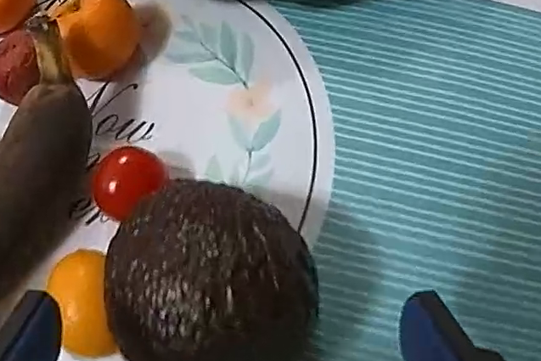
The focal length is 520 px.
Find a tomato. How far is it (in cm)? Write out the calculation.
Position in the image: (126, 175)
Endpoints: (96, 204), (152, 152)
Size in pixels = √((152 - 96)² + (204 - 152)²) = 76 px
Actual size ≈ 2.7 cm
Distance from the camera = focal length · actual size / size in pixels = 520 · 2.7 / 76 = 18.5 cm
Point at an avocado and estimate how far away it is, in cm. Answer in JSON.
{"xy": [211, 283], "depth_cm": 12.1}
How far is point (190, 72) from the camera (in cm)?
21.3
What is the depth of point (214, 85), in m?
0.208
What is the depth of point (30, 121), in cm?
17.6
